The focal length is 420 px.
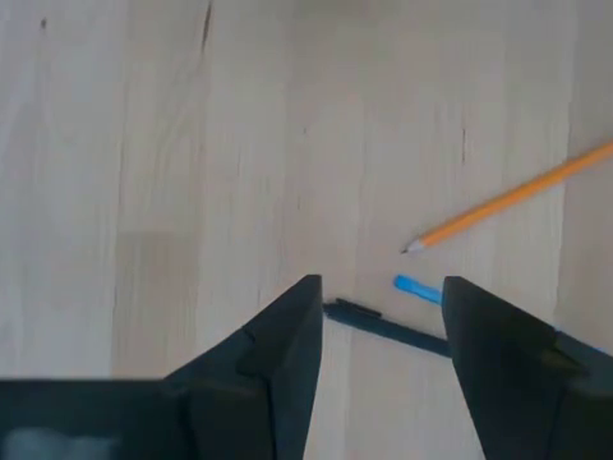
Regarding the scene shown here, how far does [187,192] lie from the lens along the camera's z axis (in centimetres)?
24.9

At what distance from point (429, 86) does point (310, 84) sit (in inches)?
2.98

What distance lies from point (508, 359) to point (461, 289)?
2.5 centimetres

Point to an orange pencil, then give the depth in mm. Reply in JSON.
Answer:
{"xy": [526, 189], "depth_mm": 260}

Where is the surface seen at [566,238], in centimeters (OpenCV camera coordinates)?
(17.7, 0.6, 26.6)

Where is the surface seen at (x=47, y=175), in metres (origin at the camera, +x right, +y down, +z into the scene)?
(-0.146, -0.031, 0.244)

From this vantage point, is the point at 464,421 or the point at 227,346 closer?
the point at 227,346

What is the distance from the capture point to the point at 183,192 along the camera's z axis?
0.818 feet

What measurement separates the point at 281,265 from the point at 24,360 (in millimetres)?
155

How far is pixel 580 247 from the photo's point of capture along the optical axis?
0.875 ft

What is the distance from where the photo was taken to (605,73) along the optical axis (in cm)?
26.3

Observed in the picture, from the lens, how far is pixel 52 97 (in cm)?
24.3

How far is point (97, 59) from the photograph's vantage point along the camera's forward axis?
0.244 meters

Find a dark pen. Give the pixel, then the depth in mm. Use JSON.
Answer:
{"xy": [383, 327], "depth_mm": 255}

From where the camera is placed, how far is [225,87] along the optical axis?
0.249 m

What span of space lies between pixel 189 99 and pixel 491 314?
22.0cm

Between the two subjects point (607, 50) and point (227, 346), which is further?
point (607, 50)

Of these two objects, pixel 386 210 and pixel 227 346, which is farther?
pixel 386 210

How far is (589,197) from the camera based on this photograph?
0.872 feet
